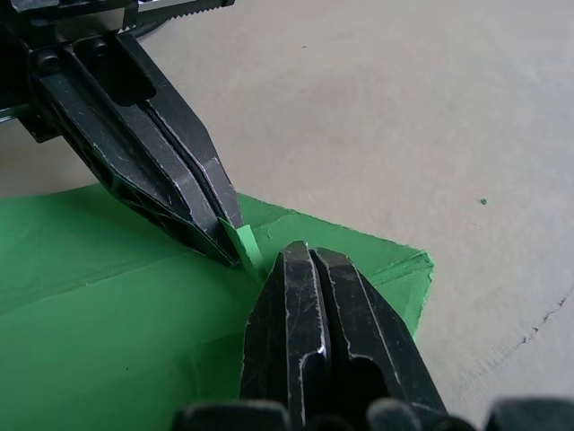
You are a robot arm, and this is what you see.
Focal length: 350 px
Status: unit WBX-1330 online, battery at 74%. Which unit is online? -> The unit online is WBX-1330.
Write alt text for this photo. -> Black gripper fingers hover over a creased green sheet lying on a pale, scuffed surface.
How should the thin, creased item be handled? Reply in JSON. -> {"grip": "gentle", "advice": "Hold it by an edge and lift slowly to avoid tearing or creasing it further."}
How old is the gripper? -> Can't tell from the photo.
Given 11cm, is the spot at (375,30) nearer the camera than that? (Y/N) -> N
